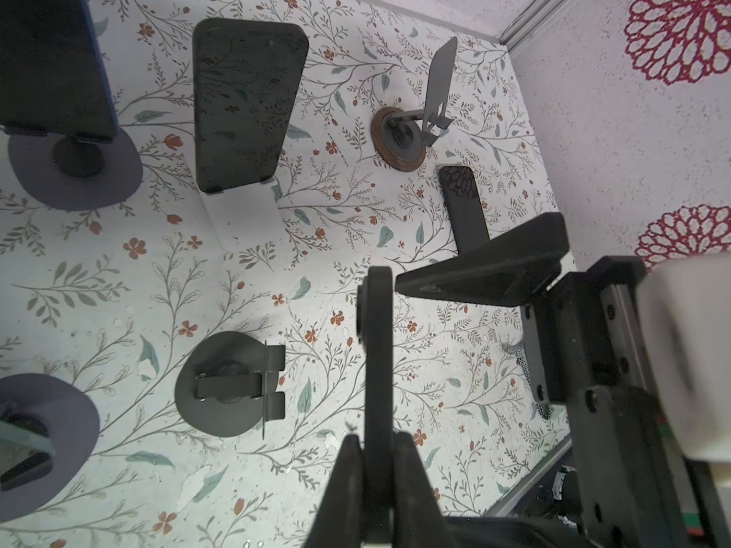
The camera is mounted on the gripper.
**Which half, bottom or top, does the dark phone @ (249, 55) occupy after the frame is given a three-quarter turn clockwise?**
bottom

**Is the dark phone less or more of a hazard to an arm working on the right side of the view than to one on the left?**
less

